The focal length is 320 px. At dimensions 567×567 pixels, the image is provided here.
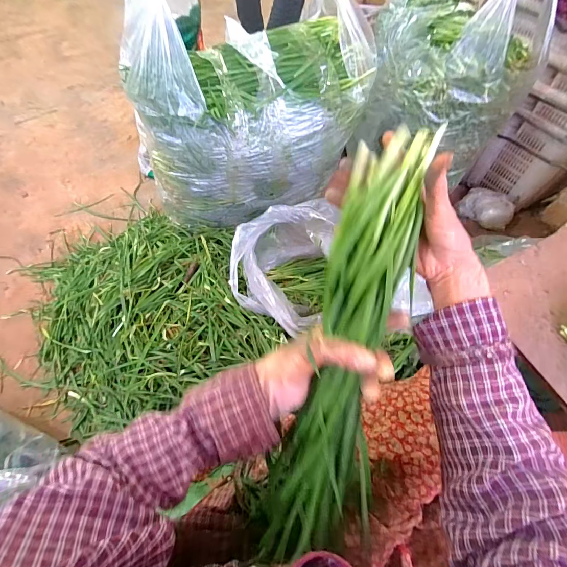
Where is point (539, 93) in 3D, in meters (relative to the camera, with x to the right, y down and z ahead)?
(0.782, -0.581, 0.916)

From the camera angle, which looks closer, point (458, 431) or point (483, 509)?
point (483, 509)

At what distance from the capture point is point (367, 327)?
0.300m

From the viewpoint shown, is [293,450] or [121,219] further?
[121,219]

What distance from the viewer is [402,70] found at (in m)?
0.859

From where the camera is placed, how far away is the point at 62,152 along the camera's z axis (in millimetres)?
1368

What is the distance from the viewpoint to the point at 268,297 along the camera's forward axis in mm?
787

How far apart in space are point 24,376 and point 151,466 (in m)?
0.798

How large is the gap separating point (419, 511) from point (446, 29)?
1.030 meters

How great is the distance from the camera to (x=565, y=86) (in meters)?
0.858

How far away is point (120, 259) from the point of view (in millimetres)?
854

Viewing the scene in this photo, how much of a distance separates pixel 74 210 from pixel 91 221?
102 millimetres

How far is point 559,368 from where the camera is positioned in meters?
0.507

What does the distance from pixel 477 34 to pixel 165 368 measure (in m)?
1.060

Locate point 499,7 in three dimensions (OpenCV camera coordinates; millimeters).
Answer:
(476, -607, 651)

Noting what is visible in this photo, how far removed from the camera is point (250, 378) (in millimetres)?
320

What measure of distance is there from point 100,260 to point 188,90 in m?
0.543

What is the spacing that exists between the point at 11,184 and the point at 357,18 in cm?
140.7

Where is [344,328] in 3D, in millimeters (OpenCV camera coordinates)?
(59, 42, 306)

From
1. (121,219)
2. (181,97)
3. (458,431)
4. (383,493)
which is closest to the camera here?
(458,431)

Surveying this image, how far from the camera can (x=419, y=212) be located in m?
0.290

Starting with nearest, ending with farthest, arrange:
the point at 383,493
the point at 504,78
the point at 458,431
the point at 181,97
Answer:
the point at 458,431
the point at 383,493
the point at 181,97
the point at 504,78

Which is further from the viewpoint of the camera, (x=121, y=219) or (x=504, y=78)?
(x=121, y=219)
